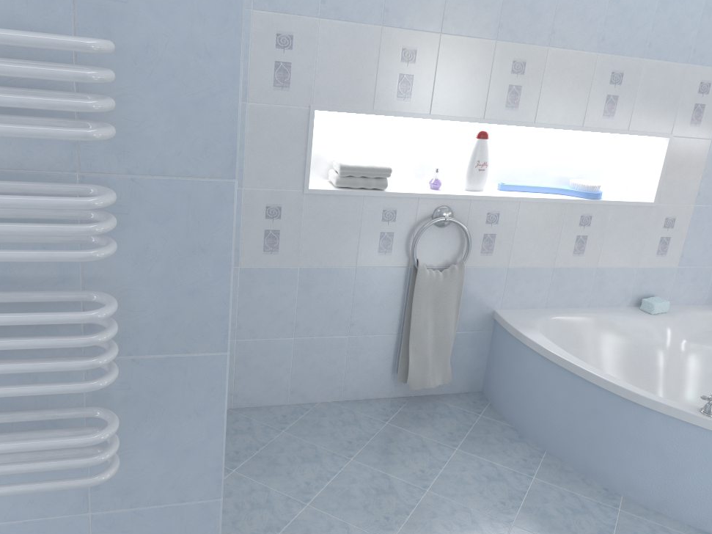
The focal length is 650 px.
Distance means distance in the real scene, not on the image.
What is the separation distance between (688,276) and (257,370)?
7.56 ft

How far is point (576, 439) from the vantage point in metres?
2.70

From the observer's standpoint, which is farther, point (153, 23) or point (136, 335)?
point (136, 335)

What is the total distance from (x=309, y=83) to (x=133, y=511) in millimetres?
1740

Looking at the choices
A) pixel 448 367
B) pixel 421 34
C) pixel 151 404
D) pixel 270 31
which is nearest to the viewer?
pixel 151 404

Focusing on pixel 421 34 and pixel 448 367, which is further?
pixel 448 367

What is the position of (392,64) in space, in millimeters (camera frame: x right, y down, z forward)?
(147, -809, 2598)

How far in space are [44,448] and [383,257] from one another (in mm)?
1958

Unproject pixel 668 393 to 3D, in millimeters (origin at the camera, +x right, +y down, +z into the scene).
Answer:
(1541, 624, 3199)

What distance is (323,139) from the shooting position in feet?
9.23

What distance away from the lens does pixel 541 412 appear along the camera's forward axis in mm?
2837

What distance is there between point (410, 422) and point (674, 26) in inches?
84.6

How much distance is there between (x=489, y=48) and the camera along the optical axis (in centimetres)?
269

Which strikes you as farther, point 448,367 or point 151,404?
point 448,367

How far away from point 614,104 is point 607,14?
1.30 feet

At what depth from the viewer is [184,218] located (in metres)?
1.13

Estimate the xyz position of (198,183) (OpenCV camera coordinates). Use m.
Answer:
(-0.27, -0.14, 1.11)

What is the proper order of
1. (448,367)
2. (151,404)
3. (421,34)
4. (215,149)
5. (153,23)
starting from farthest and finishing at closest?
(448,367) → (421,34) → (151,404) → (215,149) → (153,23)

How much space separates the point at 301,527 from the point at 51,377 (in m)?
1.34

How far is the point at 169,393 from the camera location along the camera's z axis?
1.23m

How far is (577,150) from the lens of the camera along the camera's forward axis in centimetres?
320

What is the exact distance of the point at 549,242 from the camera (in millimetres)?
3104

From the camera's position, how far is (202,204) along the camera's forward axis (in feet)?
3.70
